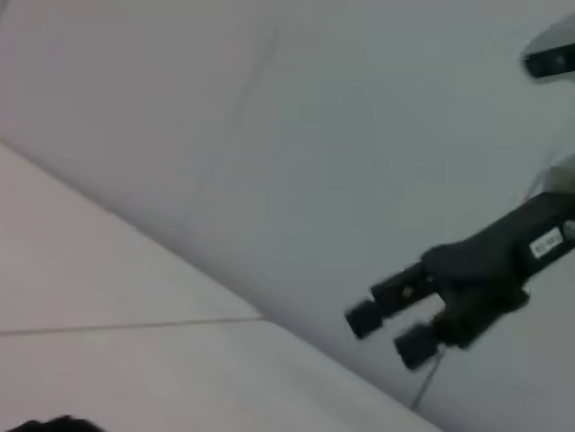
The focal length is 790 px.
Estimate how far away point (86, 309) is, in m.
0.686
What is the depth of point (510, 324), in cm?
89.2
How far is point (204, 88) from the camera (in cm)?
103.5
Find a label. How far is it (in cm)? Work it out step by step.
Location: (552, 237)
Opposite edges: (531, 252), (560, 234)
Apparent size = √((560 − 531)² + (252 − 234)²) = 34 px
Actual size ≈ 2.4 cm
Depth = focal length × actual size / apparent size = 790 × 2.4 / 34 = 55.8 cm
